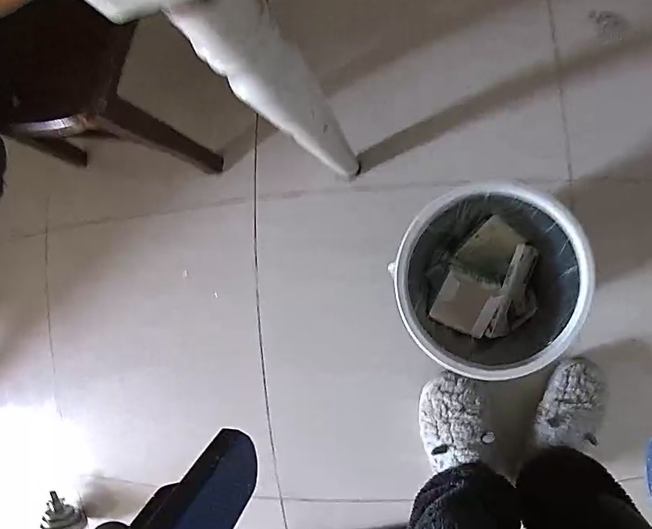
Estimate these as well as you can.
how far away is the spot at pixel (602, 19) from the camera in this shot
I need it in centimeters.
76.5 centimeters
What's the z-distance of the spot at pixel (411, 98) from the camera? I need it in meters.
0.850 meters
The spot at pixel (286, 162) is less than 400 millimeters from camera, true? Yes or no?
no
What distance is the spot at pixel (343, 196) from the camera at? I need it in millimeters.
871 millimeters
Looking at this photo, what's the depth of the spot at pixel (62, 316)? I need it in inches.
40.4 inches
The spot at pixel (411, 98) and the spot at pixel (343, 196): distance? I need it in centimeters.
22.3 centimeters
